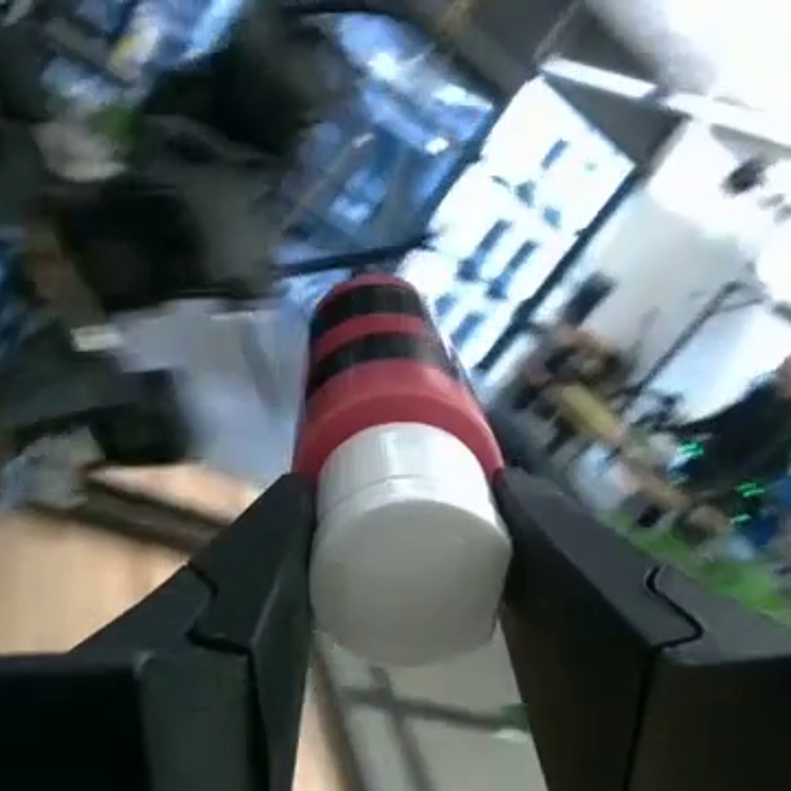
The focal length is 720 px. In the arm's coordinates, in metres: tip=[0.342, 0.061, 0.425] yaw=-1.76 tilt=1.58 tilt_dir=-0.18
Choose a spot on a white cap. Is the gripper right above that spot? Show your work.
White cap: pixel (383, 451)
Going straight down, the gripper lands at: (417, 512)
Offset right in the image ~ -0.012 m
Offset up in the image ~ -0.008 m (measured in the arm's xy plane; from this camera angle, the point appears above the landing spot)
Image right, in the arm's axes = (cos(yaw), sin(yaw)) = (cos(-1.76), sin(-1.76)) = (-0.188, -0.982)
Image up, in the arm's axes = (-sin(yaw), cos(yaw)) = (0.982, -0.188)
Move = offset right * image right + offset up * image up = -0.012 * (-0.188, -0.982) + (-0.008) * (0.982, -0.188) = (-0.006, 0.013) m
Target = tip + move = (0.342, 0.061) + (-0.006, 0.013) = (0.336, 0.074) m
Length of the move = sqrt((-0.006)**2 + 0.013**2) = 0.014 m
Lined up (within 0.02 m)? 0.014 < 0.02, so yes
